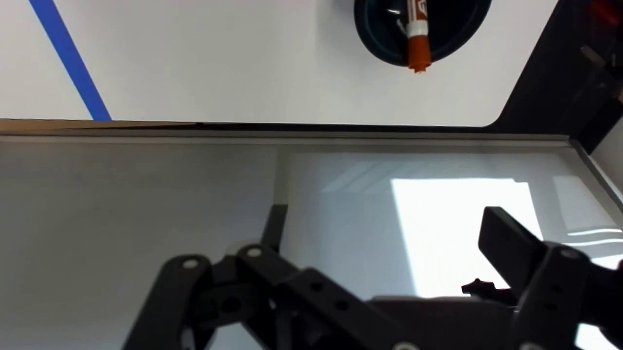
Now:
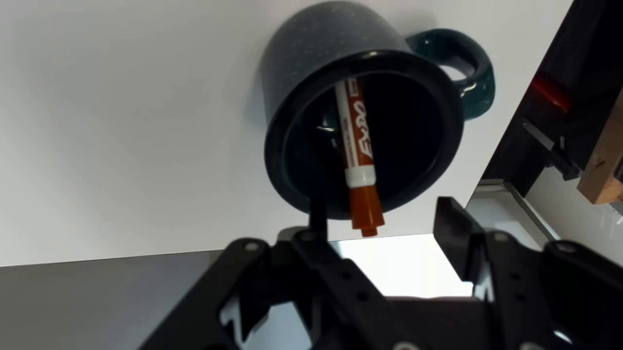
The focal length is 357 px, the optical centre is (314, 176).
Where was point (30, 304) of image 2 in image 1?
[134, 205]
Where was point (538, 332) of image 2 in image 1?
on the gripper
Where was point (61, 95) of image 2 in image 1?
out of view
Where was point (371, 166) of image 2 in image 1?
[425, 21]
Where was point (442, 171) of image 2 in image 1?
[477, 25]
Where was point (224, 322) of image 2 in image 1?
on the gripper
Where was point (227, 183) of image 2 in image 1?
[315, 61]
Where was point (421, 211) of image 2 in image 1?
[466, 101]
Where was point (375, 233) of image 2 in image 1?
[424, 71]
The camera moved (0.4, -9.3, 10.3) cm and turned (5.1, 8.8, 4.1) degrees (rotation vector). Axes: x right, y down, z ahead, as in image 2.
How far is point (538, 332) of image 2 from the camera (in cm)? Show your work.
In image 1: it moves with the camera, so can't triangulate
Depth by eye ≈ 7.4 cm
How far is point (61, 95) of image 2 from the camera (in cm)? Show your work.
In image 1: out of view, so can't triangulate
Depth by eye ≈ 21.9 cm
